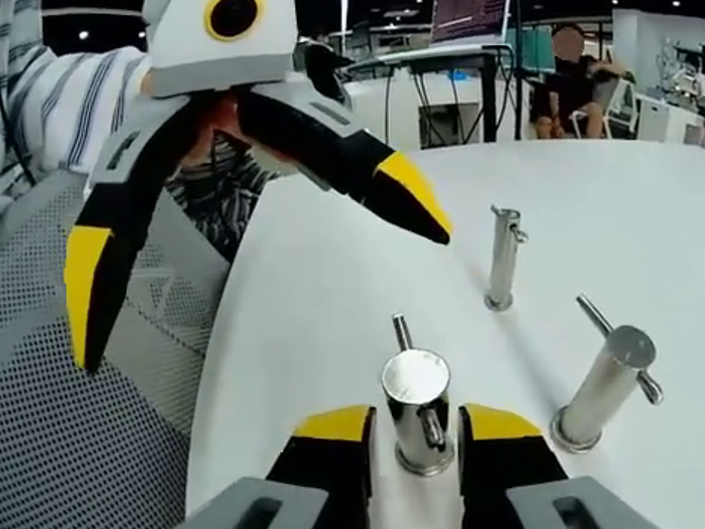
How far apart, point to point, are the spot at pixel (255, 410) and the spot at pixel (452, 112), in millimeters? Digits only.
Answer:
2201
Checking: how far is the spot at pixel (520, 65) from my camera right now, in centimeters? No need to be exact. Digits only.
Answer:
132
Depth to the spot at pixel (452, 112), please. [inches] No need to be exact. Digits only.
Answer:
75
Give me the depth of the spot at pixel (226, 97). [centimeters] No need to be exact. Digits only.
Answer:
16
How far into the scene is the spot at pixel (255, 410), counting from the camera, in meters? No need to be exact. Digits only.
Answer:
0.16
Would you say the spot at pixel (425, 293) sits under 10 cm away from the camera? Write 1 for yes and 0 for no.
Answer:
0
